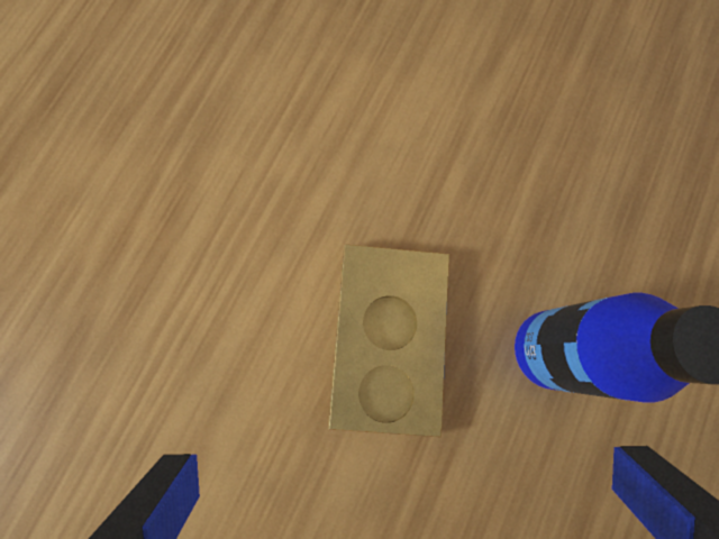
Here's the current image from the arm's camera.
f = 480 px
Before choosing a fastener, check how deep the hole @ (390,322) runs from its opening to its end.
0.8 cm

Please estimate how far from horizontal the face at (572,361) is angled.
90°

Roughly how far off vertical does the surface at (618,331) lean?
26°

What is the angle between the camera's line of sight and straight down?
11°

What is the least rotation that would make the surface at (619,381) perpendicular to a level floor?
26°

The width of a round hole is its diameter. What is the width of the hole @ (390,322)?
3.3 cm

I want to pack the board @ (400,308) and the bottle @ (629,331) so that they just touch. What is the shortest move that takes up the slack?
4.8 cm

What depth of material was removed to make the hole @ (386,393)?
0.4 cm

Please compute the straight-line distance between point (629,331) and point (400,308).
12.9 cm

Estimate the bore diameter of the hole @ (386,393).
3.3 cm

